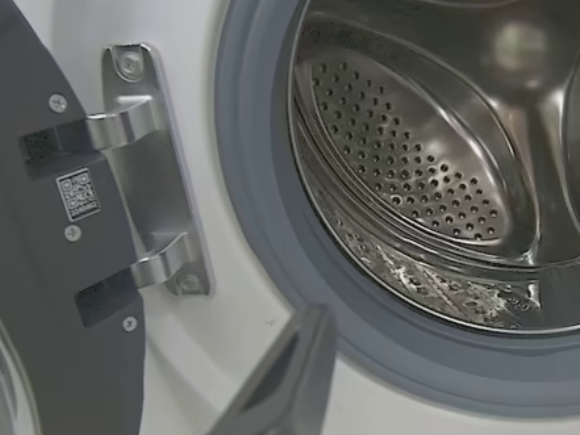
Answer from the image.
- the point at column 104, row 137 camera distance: 34.9 centimetres
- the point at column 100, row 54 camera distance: 37.0 centimetres
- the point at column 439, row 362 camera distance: 39.8 centimetres
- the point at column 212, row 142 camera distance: 37.8 centimetres
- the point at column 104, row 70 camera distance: 37.3 centimetres
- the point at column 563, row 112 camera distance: 66.9 centimetres
